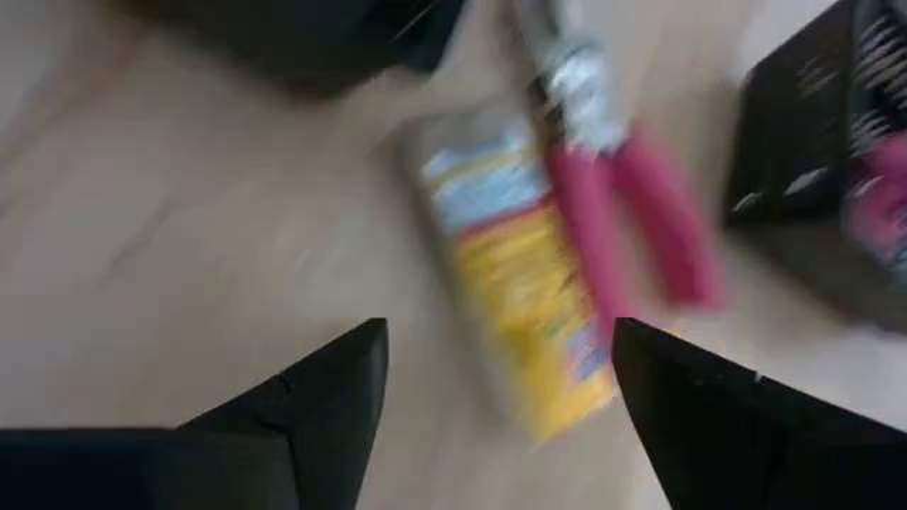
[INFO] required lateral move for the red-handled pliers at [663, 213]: right
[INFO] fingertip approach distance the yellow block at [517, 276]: 21 millimetres
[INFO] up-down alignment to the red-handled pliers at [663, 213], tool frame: 12 millimetres up
